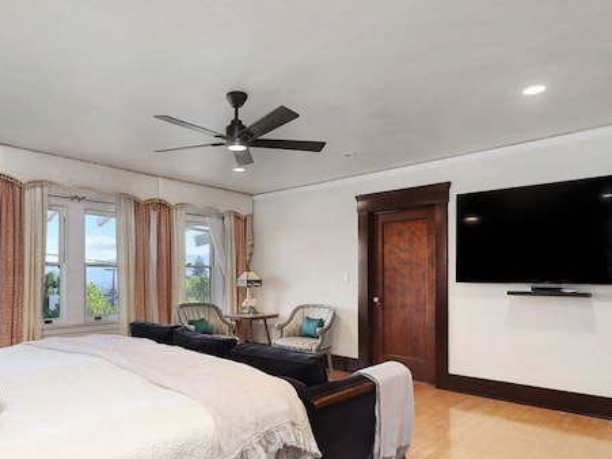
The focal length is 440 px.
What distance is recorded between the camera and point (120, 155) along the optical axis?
418 cm

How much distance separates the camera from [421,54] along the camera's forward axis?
2420mm

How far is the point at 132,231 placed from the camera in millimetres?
4754

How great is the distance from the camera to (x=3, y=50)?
215 centimetres

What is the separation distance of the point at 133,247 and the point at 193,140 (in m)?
1.70

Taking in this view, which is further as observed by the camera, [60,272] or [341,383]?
[60,272]

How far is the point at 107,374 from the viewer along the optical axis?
6.92ft

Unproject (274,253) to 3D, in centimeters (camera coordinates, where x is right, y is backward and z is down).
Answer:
(-45, -616, 33)

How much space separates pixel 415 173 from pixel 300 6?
3187 mm

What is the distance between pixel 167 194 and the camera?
523 cm

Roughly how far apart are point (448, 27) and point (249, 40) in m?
0.96

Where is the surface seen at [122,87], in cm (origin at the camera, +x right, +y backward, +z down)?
(-114, -265, -88)

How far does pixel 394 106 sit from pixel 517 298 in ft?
7.14

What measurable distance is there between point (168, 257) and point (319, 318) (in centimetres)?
193

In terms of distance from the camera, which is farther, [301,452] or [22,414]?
[301,452]

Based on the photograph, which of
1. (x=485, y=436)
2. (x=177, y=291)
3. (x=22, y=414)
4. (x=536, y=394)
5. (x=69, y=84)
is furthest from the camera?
(x=177, y=291)

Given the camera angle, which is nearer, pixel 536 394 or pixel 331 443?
pixel 331 443

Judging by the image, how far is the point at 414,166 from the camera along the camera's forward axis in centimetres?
486

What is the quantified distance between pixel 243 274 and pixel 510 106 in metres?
3.72

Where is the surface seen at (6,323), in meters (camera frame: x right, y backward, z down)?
(-2.62, -3.68, 0.83)

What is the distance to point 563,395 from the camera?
153 inches

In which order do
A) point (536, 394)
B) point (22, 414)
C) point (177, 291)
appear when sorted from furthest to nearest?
point (177, 291), point (536, 394), point (22, 414)

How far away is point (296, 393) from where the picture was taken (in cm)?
199
